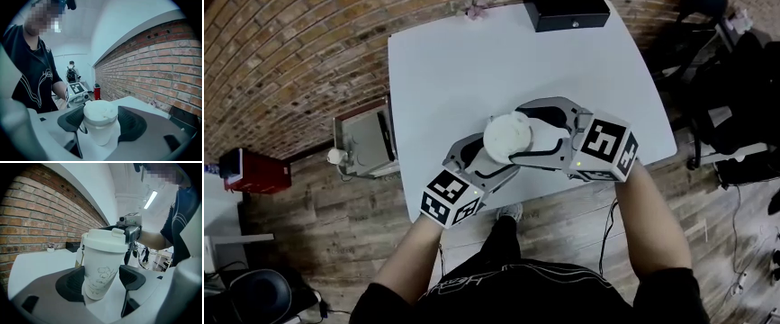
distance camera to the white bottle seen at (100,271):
6.0 cm.
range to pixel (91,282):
6.8 cm.
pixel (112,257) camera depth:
5.6 cm.
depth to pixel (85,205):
53.6 cm.
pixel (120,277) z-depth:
7.6 cm.
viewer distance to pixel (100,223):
109.1 cm.
